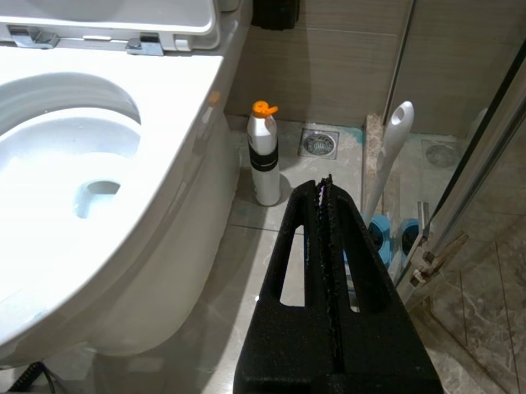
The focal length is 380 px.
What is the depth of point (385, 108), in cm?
89.6
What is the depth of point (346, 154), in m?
0.951
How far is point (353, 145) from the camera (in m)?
0.967
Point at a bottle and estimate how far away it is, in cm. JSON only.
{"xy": [263, 155], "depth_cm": 73.6}
